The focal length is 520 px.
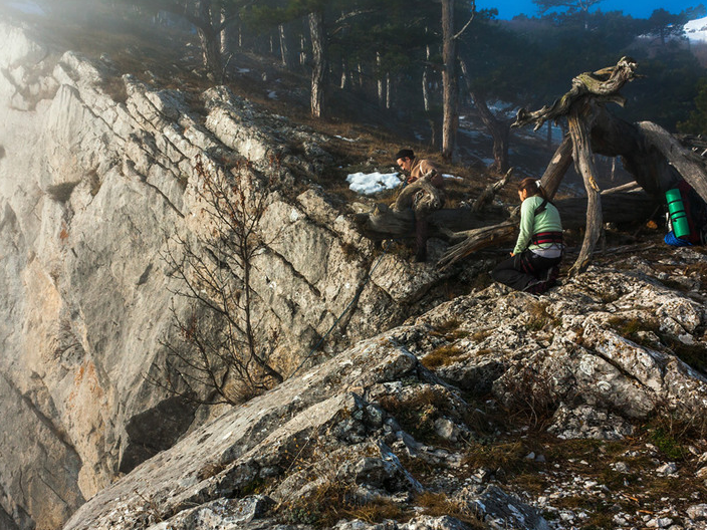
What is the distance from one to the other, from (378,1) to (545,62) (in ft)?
47.6

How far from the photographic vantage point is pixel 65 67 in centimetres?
2042

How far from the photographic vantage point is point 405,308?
10695 mm

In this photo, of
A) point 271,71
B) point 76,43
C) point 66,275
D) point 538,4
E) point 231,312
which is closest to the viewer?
point 231,312

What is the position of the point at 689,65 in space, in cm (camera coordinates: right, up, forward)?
(2593, 1540, 4266)

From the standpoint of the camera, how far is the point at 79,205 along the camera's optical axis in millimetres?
17349

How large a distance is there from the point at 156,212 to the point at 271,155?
413 cm

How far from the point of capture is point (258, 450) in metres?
5.00

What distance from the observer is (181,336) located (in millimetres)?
13148

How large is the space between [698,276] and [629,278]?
4.30ft

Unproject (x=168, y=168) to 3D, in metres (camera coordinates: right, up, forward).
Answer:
(-5.74, 2.98, 15.83)

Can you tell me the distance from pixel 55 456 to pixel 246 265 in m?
10.7

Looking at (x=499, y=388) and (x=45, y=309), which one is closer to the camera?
(x=499, y=388)

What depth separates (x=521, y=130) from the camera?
46.7 metres

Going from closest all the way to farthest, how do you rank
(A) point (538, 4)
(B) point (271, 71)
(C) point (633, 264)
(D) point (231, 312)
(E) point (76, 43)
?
(C) point (633, 264) → (D) point (231, 312) → (E) point (76, 43) → (B) point (271, 71) → (A) point (538, 4)

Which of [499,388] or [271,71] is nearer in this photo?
[499,388]

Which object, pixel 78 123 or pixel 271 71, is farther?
pixel 271 71

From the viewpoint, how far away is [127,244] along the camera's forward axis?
15.7m

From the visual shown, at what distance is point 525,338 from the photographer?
7014mm

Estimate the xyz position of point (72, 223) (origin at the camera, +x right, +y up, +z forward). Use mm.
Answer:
(-9566, 1413, 17191)

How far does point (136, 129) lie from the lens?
673 inches

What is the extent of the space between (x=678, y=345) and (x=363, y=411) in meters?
3.92

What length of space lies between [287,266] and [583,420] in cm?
808
